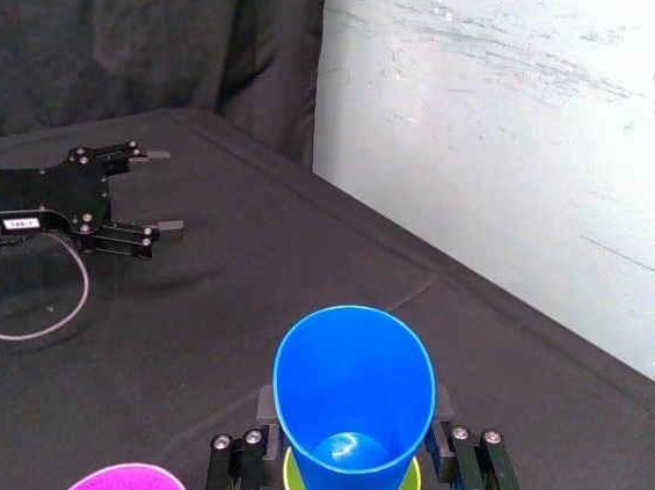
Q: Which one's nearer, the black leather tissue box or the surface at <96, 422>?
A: This photo doesn't show any black leather tissue box.
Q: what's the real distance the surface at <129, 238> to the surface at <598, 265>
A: roughly 61.3 cm
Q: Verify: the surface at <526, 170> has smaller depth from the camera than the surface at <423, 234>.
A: yep
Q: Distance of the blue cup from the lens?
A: roughly 19.6 cm
